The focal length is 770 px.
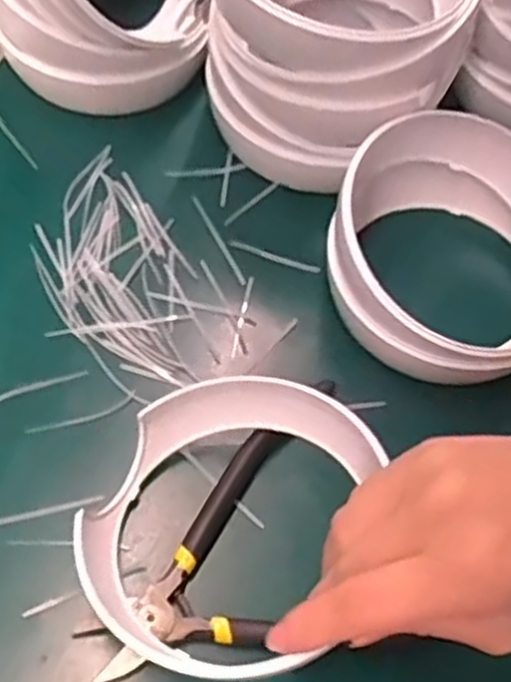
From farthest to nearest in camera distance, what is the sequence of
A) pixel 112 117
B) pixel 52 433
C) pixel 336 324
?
1. pixel 112 117
2. pixel 336 324
3. pixel 52 433

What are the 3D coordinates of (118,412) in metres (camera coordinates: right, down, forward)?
(-0.060, 0.032, 0.336)

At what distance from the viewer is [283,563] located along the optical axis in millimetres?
309

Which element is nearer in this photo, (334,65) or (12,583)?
(12,583)

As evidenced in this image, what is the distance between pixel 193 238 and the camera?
39.0 centimetres

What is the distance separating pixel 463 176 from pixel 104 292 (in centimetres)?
18.5

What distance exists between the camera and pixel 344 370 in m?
0.365

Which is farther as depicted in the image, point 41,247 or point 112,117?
point 112,117

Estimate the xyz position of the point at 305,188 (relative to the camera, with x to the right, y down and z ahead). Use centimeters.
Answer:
(2.5, -7.4, 40.8)

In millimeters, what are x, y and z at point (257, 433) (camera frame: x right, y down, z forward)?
(1, 40, 325)

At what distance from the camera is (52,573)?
0.295 metres

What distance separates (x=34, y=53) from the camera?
0.404m

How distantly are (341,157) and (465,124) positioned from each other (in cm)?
5.8

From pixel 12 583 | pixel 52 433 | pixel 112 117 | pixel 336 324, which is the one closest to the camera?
pixel 12 583

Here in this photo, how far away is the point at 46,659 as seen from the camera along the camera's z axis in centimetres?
27.7

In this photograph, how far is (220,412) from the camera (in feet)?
1.015

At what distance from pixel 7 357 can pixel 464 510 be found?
0.712ft

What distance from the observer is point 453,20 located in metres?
0.345

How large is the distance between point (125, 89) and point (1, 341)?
0.149 m

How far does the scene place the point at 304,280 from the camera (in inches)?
15.15

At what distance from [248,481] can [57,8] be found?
0.230 metres

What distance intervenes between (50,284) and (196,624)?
0.574 ft
